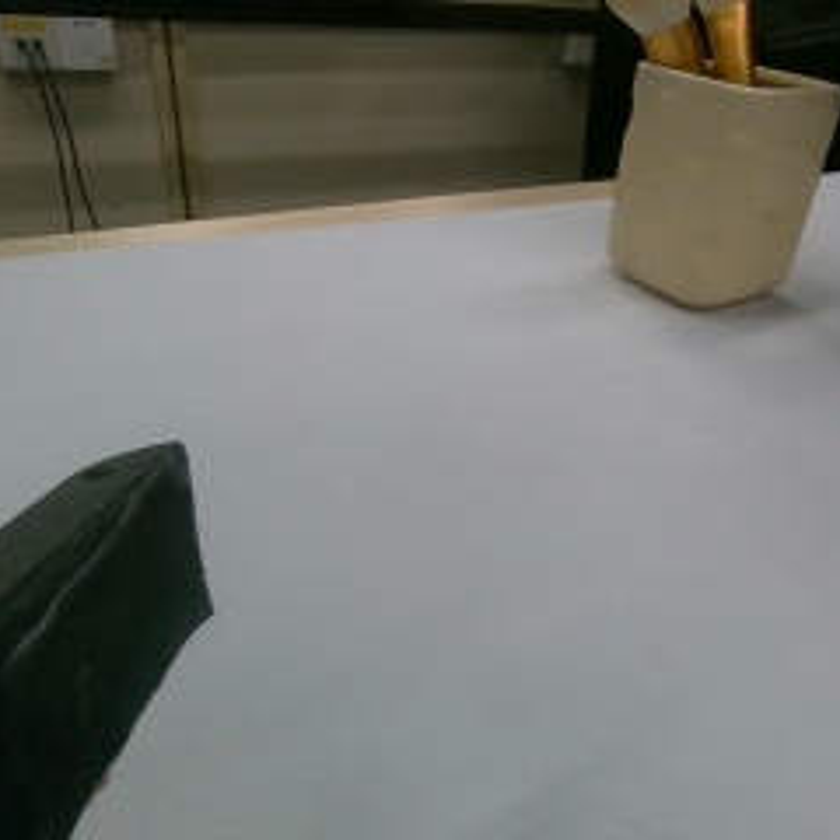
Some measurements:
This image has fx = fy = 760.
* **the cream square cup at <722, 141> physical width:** 0.097m
